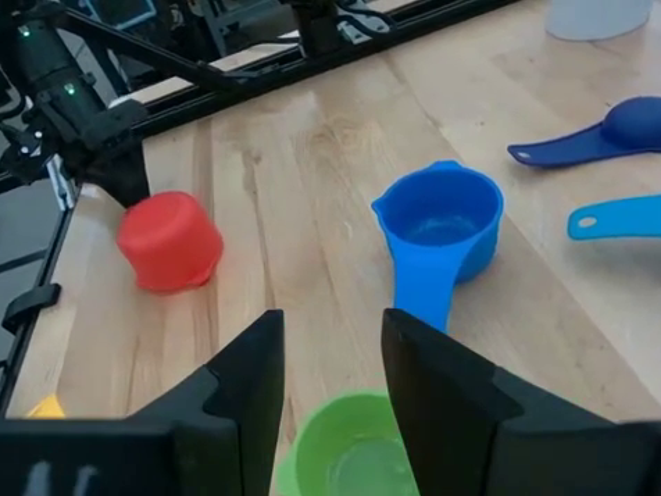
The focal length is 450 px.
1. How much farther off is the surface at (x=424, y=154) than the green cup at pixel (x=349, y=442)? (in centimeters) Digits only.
18.3
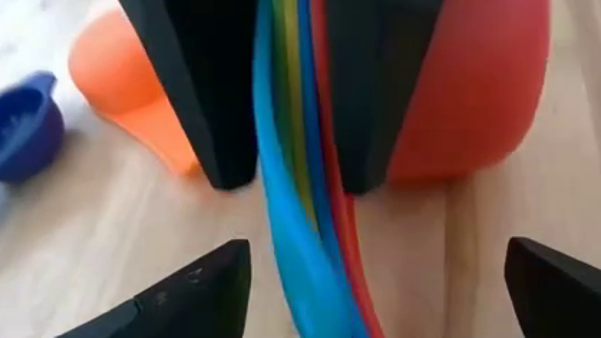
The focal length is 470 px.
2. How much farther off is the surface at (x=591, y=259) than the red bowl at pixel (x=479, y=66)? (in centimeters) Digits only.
2.5
